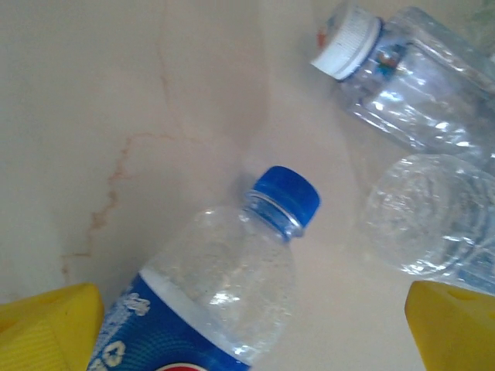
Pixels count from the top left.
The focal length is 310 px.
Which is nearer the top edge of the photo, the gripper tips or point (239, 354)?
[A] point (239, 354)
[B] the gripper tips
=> B
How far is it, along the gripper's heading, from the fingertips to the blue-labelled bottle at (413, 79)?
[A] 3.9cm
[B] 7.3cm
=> B
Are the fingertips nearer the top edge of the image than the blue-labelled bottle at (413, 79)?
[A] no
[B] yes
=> A
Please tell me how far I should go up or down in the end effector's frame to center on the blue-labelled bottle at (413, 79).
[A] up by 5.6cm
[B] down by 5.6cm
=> A
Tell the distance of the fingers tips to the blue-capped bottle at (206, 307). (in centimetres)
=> 1.5cm
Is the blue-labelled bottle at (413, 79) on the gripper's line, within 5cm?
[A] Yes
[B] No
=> B
